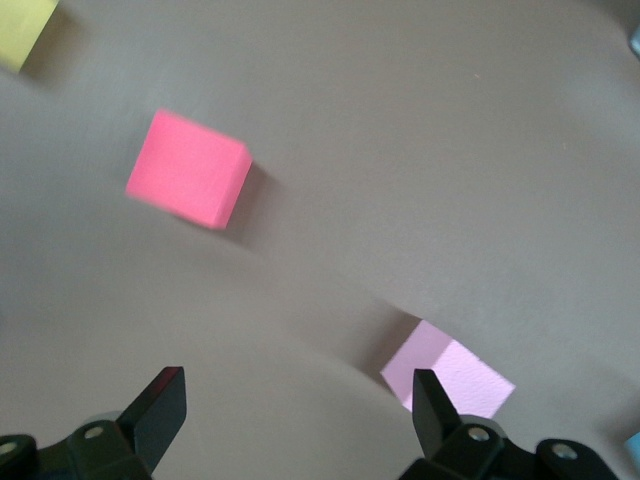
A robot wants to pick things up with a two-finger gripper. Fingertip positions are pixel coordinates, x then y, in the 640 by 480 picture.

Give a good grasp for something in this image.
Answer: [[175, 227], [212, 119]]

